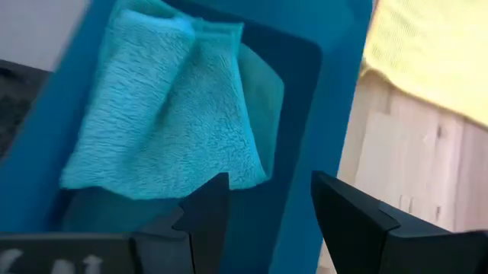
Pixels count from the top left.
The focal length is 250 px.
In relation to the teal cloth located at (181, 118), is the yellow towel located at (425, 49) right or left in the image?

Right

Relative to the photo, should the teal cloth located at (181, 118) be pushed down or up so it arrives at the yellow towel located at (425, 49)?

Up

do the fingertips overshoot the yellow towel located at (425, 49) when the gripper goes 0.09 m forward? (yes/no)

No

